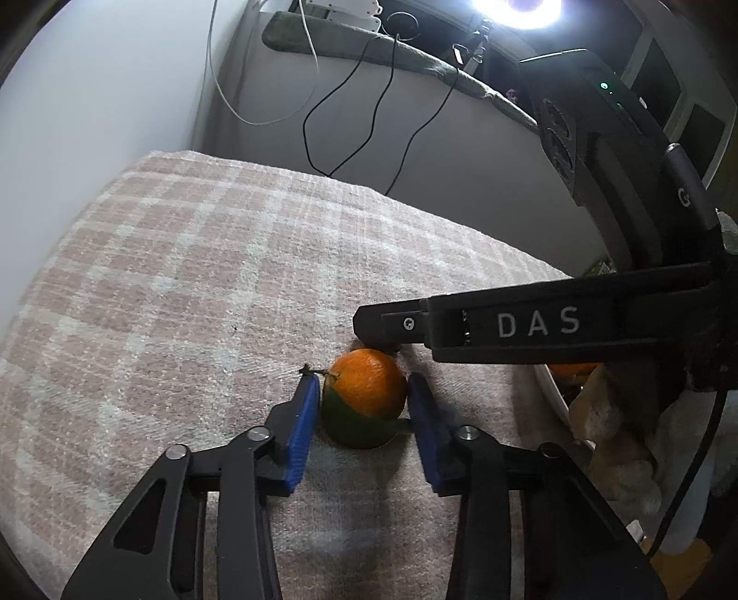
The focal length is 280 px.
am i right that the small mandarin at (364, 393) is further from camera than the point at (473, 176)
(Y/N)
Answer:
N.
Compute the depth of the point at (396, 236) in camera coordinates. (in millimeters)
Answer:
Approx. 237 mm.
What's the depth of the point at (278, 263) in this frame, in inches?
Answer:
Approx. 6.7 in.
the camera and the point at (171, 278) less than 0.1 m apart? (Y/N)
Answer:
N.
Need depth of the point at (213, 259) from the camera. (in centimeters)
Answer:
Approx. 15.0 cm.
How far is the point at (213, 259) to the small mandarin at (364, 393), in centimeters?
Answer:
Approx. 11.8 cm.
